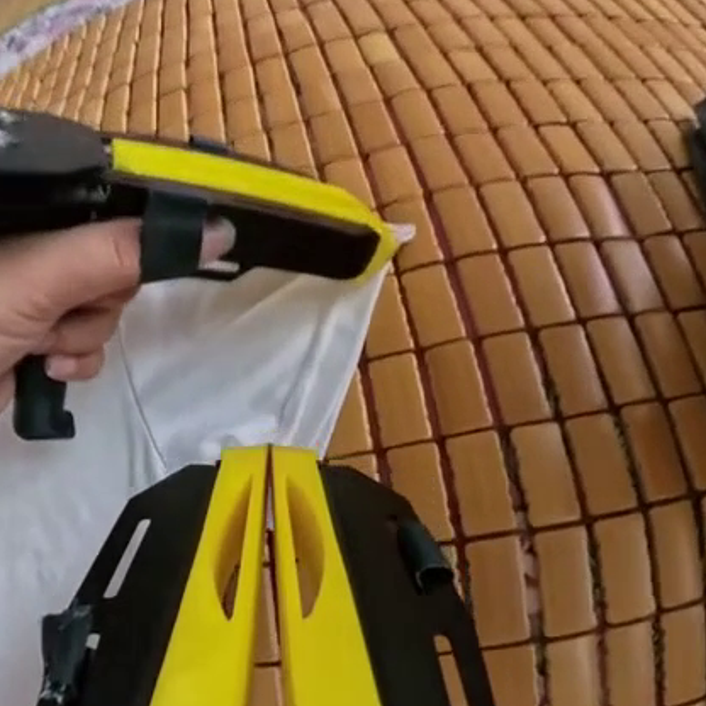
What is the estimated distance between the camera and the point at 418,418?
7.37 inches

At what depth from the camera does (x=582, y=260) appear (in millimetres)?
208

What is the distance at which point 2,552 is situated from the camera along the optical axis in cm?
18.4

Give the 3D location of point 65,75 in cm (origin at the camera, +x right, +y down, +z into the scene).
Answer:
(-25.4, -28.0, 36.6)

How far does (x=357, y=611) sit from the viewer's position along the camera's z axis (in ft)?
0.228

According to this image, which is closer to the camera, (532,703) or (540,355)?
(532,703)

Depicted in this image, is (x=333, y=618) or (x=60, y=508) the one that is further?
(x=60, y=508)

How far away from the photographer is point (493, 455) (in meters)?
0.177

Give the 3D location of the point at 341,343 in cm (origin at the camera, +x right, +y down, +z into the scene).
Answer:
(-0.5, -0.4, 20.6)

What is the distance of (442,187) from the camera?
233 millimetres

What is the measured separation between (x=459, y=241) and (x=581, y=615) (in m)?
0.162

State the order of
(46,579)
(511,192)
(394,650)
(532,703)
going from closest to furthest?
1. (394,650)
2. (532,703)
3. (46,579)
4. (511,192)

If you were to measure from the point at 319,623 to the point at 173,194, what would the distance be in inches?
4.36

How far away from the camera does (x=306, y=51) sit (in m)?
0.299

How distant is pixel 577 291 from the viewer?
7.94 inches

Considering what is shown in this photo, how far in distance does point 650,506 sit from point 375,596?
14.4 cm

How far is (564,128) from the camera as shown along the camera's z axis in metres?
0.243

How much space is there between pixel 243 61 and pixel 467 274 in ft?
0.760

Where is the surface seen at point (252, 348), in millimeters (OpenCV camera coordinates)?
(-45, -2, 211)

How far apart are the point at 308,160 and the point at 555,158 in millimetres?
130

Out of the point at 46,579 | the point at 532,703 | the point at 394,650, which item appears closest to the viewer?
the point at 394,650

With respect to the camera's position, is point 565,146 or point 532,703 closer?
point 532,703
